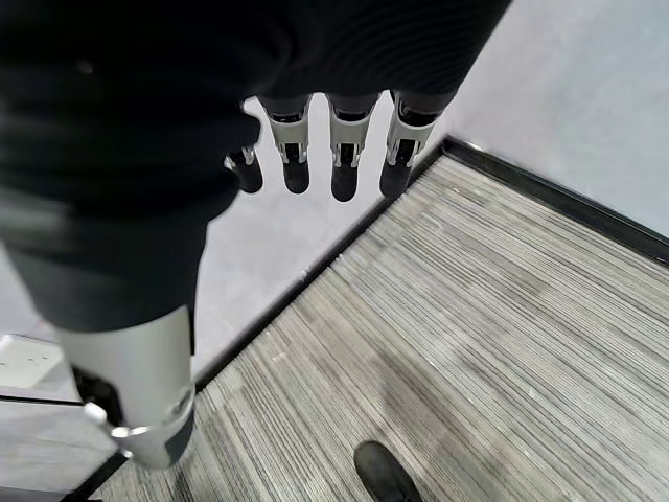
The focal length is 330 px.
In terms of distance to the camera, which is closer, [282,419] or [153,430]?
[153,430]

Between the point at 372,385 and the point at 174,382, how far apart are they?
1.943 feet

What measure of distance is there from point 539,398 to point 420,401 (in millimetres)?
181

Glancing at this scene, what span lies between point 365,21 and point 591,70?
525 mm

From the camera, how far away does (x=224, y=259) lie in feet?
1.746

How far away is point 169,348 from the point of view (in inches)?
2.73

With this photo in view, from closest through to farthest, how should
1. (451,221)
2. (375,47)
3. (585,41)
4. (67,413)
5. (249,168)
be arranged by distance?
(375,47)
(249,168)
(585,41)
(67,413)
(451,221)

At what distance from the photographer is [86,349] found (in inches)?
2.38

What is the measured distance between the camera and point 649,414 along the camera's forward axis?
0.461 metres

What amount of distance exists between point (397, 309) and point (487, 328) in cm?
16.2

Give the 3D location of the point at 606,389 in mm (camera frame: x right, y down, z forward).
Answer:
(434, 185, 492)

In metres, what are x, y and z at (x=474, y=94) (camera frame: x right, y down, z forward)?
(0.277, -0.305, 0.587)

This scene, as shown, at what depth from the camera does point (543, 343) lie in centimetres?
54.6

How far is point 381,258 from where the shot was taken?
0.721 m

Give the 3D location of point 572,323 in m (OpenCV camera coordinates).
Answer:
(0.419, 0.095, 0.543)

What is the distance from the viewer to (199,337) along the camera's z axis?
24.23 inches

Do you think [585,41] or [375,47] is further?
[585,41]

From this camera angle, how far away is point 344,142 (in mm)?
153

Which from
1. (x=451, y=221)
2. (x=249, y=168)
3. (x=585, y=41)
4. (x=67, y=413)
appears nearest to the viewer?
(x=249, y=168)

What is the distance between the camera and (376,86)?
0.087 metres

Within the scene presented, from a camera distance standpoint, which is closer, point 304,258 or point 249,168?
point 249,168

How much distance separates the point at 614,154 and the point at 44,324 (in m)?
0.807

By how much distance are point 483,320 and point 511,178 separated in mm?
293
